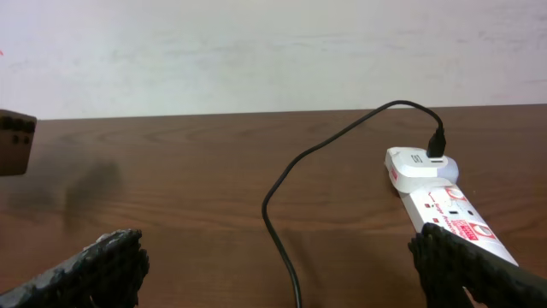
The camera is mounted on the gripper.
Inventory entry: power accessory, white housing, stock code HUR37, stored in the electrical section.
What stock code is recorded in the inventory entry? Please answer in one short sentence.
The recorded stock code is HUR37.

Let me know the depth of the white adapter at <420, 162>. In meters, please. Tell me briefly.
Approximately 0.314 metres.

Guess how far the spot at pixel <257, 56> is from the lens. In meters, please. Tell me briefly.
Around 0.563 metres.

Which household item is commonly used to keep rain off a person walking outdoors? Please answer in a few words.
An umbrella

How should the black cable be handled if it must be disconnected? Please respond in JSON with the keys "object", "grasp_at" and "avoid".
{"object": "black cable", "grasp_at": "the connector housing", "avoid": "pulling on the cord itself"}

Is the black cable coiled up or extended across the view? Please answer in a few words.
Extended, with gentle curves

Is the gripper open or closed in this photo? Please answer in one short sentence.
The gripper is open.

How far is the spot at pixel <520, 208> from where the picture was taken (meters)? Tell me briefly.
Looks like 0.319 metres.

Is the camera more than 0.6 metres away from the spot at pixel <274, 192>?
No.

